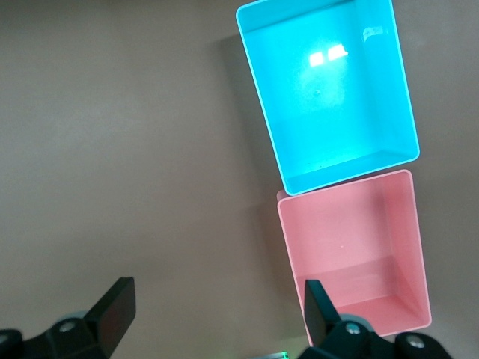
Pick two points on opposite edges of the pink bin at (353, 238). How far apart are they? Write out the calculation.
Physical size ~ 25.4 cm
Edges: (292, 270), (421, 248)
Apparent size = sqrt((421 - 292)**2 + (270 - 248)**2) = 131 px
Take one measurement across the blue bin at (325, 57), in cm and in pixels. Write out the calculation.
Physical size ~ 25.0 cm
Edges: (260, 102), (401, 62)
Apparent size = sqrt((401 - 260)**2 + (102 - 62)**2) = 147 px
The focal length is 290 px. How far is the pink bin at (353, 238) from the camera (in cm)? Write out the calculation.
Depth = focal length * physical size / apparent size = 290 * 25.4 / 131 = 56.2 cm
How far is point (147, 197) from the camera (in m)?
0.61
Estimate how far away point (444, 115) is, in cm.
57.4
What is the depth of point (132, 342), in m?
0.67
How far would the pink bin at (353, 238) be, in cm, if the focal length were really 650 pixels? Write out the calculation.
Depth = focal length * physical size / apparent size = 650 * 25.4 / 131 = 126.0 cm
